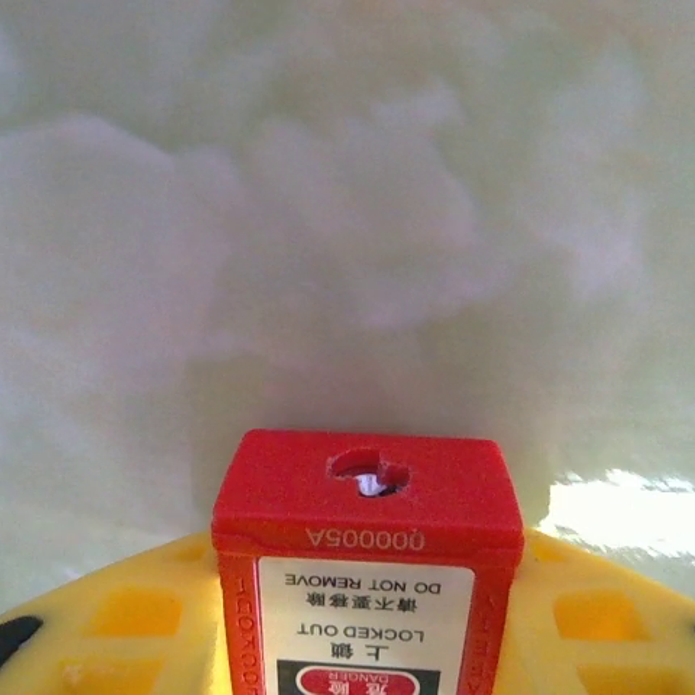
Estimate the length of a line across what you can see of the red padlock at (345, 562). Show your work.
True span: about 3.7 cm
Endpoints: (219, 562), (519, 562)
Span in pixels = 519 - 219 = 300 px
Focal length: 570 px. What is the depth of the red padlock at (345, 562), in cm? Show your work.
Distance from the camera = focal length * true span / span in pixels = 570 * 3.7 / 300 = 7.0 cm
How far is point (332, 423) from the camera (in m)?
0.09
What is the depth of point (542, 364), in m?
0.09
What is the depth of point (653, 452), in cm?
9.1
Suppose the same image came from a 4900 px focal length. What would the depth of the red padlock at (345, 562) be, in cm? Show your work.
Distance from the camera = focal length * true span / span in pixels = 4900 * 3.7 / 300 = 60.4 cm
